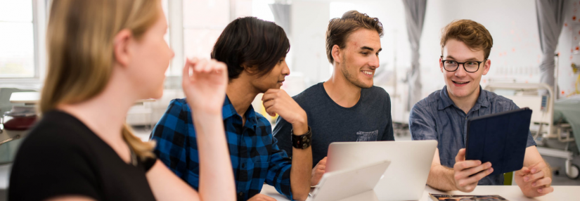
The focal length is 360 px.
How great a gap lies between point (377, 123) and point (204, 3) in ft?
17.9

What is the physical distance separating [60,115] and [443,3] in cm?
704

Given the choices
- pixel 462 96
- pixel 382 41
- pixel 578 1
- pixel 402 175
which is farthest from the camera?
pixel 382 41

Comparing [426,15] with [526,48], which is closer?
[526,48]

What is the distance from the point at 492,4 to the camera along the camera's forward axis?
5734mm

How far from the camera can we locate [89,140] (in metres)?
0.52

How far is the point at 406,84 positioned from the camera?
655 centimetres

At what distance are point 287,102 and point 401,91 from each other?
5819 mm

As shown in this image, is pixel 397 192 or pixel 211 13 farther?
pixel 211 13

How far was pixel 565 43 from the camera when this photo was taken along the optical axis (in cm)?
507

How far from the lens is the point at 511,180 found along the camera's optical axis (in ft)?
5.28

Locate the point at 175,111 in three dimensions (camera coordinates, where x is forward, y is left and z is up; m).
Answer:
(1.15, 0.37, -0.03)

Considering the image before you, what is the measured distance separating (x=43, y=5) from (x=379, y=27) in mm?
5789

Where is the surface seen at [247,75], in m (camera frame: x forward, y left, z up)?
(1.25, 0.15, 0.09)

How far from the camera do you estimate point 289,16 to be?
7.27 metres

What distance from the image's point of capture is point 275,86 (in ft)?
4.28

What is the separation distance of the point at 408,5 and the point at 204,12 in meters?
3.57

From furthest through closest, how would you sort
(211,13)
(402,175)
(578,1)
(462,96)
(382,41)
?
(382,41), (211,13), (578,1), (462,96), (402,175)

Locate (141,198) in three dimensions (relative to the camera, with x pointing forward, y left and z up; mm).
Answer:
(626, 259, -171)

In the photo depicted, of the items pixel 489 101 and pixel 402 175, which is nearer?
pixel 402 175

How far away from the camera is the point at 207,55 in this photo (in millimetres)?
6473

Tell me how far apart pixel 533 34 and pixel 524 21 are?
24 centimetres

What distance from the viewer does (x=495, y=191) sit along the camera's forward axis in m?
1.33
